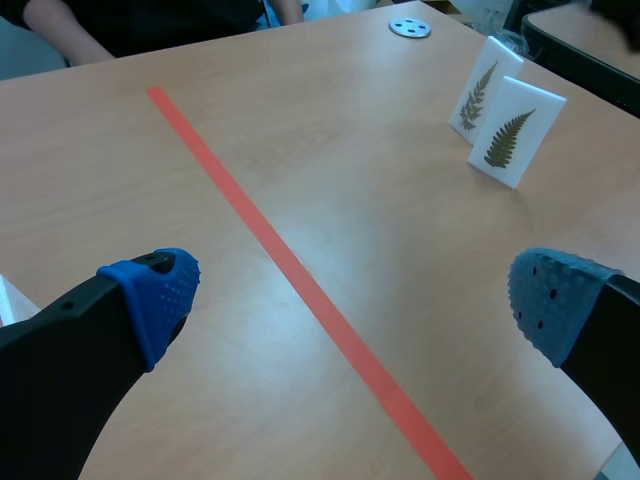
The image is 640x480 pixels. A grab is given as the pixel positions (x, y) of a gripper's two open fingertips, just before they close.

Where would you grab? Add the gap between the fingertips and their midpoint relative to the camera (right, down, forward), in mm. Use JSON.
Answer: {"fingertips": [[484, 96], [553, 135]], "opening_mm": 78, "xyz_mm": [194, -131, 388]}

